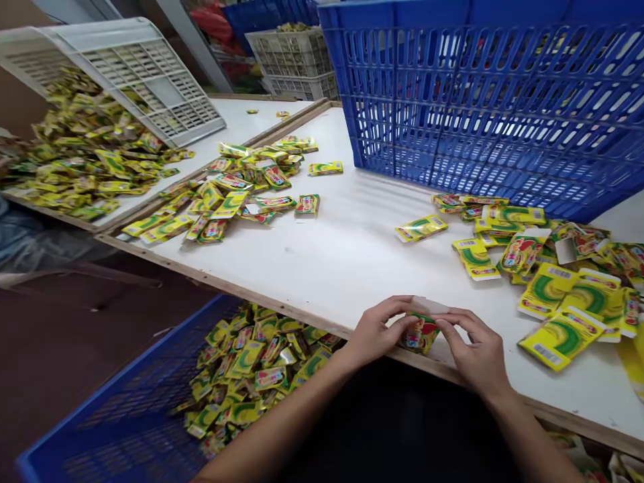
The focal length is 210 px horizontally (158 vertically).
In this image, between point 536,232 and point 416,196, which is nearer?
point 536,232

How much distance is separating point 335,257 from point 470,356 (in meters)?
0.34

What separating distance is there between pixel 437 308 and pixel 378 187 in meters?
0.46

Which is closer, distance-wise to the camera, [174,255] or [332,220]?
[332,220]

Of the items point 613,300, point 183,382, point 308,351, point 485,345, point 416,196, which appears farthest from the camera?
point 183,382

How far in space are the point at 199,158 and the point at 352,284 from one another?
0.97 meters

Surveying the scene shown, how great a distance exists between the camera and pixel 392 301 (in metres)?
0.30

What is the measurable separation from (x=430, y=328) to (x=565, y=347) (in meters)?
0.21

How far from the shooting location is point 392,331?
28.3 cm

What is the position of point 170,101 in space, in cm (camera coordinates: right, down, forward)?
(-52.2, -66.5, 89.4)

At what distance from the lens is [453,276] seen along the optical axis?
0.39 m

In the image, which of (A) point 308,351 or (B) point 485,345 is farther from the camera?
(A) point 308,351

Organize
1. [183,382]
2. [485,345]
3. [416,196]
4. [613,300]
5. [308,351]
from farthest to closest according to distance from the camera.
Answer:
1. [183,382]
2. [308,351]
3. [416,196]
4. [613,300]
5. [485,345]

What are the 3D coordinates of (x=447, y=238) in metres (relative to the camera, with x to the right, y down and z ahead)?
(0.291, -0.011, 0.445)

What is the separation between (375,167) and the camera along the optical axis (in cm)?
63.1

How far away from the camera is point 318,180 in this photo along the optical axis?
0.68 meters

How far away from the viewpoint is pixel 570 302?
27.6 cm

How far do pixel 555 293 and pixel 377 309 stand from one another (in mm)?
317

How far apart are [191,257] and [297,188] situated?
367mm

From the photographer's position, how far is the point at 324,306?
42.6 centimetres

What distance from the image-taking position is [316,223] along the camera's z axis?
57.7cm

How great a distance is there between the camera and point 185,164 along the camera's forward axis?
3.143 feet

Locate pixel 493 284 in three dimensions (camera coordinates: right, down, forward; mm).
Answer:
(330, 111, 353)
